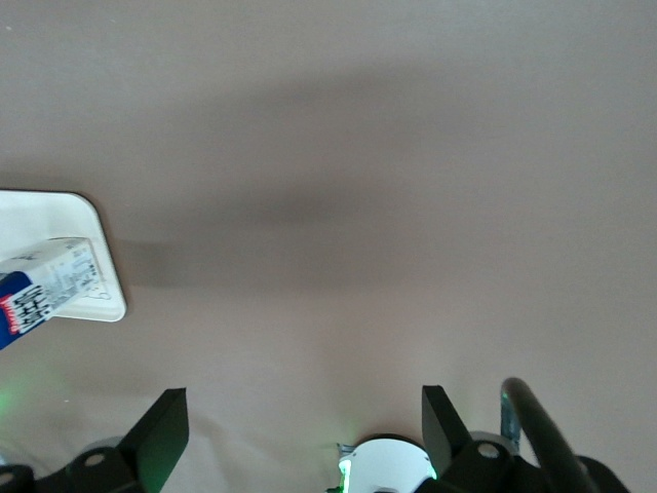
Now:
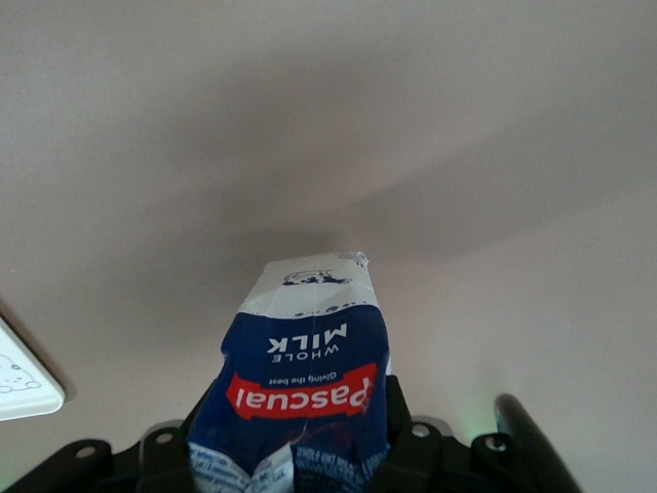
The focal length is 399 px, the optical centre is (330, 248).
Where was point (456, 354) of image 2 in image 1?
[436, 355]
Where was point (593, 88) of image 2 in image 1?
[576, 181]
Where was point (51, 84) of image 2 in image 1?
[209, 87]
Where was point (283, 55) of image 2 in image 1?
[371, 108]
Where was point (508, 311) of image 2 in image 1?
[484, 330]
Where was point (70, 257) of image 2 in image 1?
[172, 205]
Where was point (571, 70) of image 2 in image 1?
[563, 165]
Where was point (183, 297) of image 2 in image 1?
[244, 256]
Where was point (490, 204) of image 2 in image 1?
[488, 244]
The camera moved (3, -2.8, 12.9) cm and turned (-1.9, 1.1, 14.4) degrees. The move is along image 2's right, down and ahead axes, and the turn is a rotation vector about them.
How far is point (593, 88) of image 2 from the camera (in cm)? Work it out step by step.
In image 1: (576, 181)
Lens distortion: small
With the camera's turn undone = (576, 181) rotated by (1.9, -1.1, -14.4) degrees = (542, 110)
Parallax in x = 542 - 593 = -51 px
Pixels from centre = 542 - 330 = 212 px
Depth = (focal length * move right - pixels from centre * move ahead) / parallax = (399 * 3 - 212 * 12.9) / (-51) = (1197 - 2734.8) / (-51) = -1537.8 / (-51) = 30.2 cm
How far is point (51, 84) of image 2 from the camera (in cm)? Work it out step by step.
In image 1: (209, 87)
Lens distortion: small
With the camera's turn undone = (209, 87) rotated by (1.9, -1.1, -14.4) degrees = (160, 107)
Parallax in x = 160 - 51 = 109 px
Pixels from centre = 160 - 330 = -170 px
Depth = (focal length * move right - pixels from centre * move ahead) / parallax = (399 * 3 - (-170) * 12.9) / 109 = (1197 - (-2193)) / 109 = 3390 / 109 = 31.1 cm
